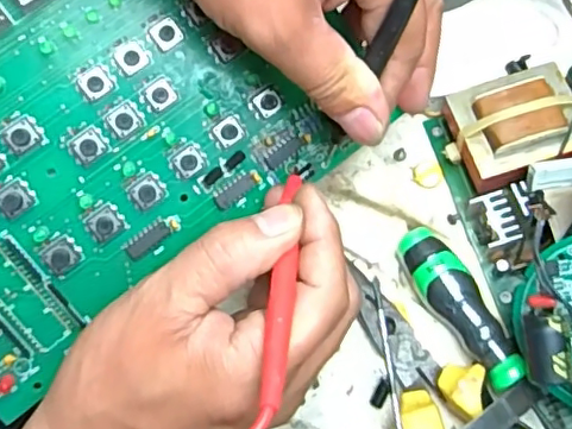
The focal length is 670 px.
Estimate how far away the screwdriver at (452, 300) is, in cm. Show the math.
Opposite edges: (405, 234), (520, 381)
Real size parallel to the image plane: about 8.4 cm
Size in pixels = sqrt((520 - 405)^2 + (381 - 234)^2) = 187 px
Distance = focal length * real size / size in pixels = 670 * 8.4 / 187 = 30.1 cm
